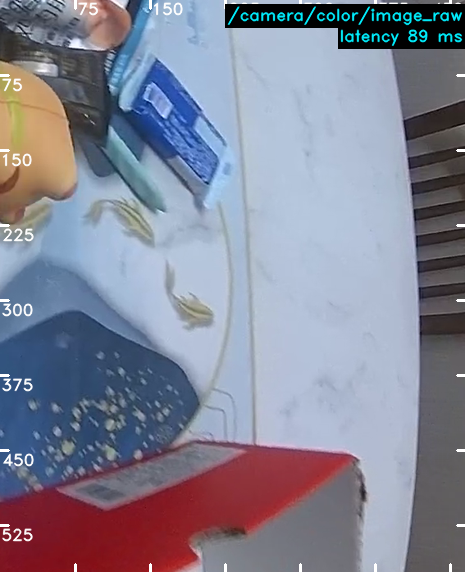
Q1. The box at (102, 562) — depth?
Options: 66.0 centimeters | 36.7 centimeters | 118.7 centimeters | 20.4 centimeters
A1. 20.4 centimeters

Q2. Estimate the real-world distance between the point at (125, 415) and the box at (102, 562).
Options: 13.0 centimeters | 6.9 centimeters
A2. 13.0 centimeters

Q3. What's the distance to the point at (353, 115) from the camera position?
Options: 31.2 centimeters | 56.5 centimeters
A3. 56.5 centimeters

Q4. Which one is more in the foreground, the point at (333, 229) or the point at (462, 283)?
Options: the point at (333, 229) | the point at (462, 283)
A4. the point at (333, 229)

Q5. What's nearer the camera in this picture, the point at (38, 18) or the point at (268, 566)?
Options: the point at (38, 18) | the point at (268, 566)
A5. the point at (38, 18)

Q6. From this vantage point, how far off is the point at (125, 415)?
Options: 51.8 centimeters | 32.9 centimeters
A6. 32.9 centimeters

